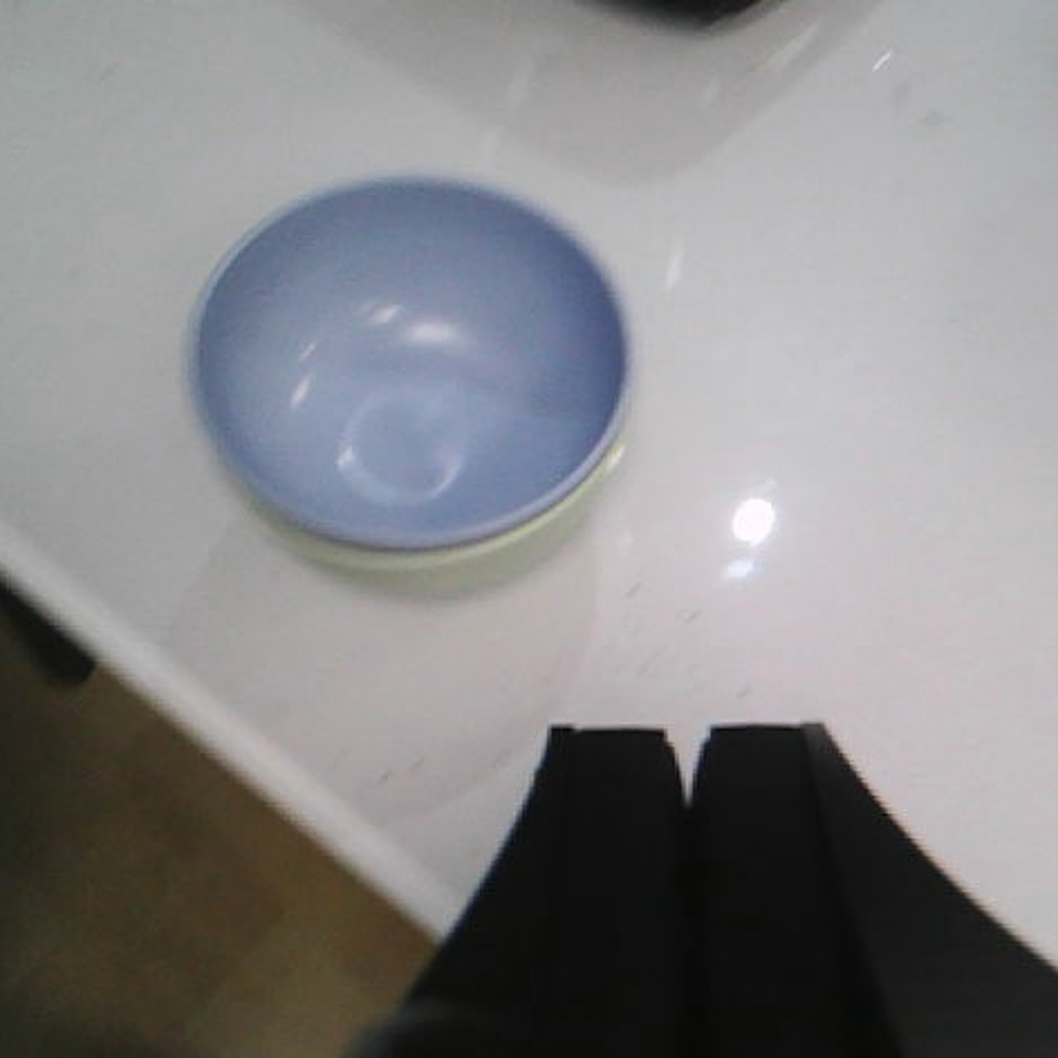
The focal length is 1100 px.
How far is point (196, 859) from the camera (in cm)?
114.1
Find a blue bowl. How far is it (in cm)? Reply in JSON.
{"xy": [409, 348], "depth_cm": 39.8}
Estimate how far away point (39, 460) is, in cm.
40.1
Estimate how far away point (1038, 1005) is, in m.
0.073
